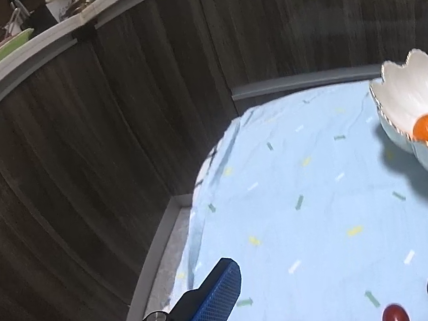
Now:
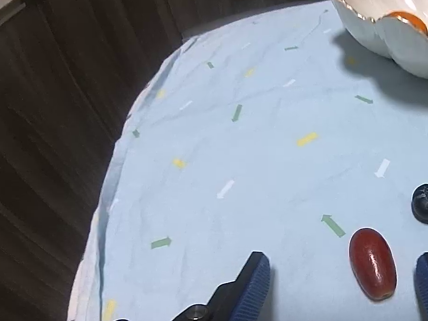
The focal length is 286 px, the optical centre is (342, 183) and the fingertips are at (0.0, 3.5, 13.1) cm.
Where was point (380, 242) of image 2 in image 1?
[403, 313]
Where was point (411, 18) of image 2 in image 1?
out of view
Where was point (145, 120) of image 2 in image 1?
[218, 195]
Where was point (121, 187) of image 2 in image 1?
[202, 253]
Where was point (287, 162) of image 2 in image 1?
[340, 249]
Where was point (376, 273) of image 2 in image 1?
out of view
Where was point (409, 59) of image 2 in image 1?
out of view
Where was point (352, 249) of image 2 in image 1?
[384, 317]
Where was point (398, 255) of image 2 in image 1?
out of view
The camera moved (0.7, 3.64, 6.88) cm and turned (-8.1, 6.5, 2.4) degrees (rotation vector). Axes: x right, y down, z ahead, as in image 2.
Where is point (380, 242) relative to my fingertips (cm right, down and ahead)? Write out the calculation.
In image 1: (403, 313)
Lens distortion: too large to triangulate
Depth by eye: about 12.7 cm
Right of the camera = (x - centre x) * depth / focal length = (380 - 342) * 12.7 / 286 = 1.7 cm
Down from the camera = (y - centre y) * depth / focal length = (242 - 183) * 12.7 / 286 = 2.6 cm
From the fingertips = (right, down, depth) - fingertips = (1.7, 2.6, 12.7) - (0.0, 3.5, 13.1) = (1.7, -0.9, -0.4) cm
Between the fingers? yes
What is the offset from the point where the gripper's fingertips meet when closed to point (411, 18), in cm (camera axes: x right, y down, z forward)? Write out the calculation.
In image 1: out of view, so can't triangulate
Depth by eye: about 21.7 cm
Right of the camera: about 6.1 cm
Down from the camera: about -14.6 cm
From the fingertips = (right, down, depth) - fingertips = (6.1, -14.6, 21.7) - (0.0, 3.5, 13.1) = (6.1, -18.1, 8.6) cm
Between the fingers? no
